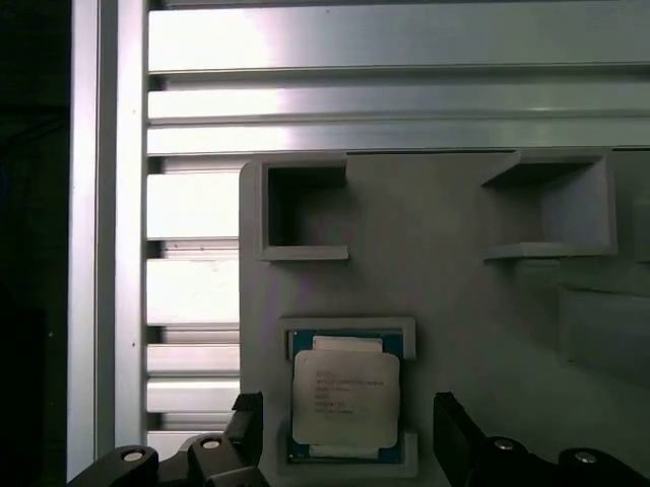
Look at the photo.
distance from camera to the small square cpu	16.1 cm
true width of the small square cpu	4.3 cm
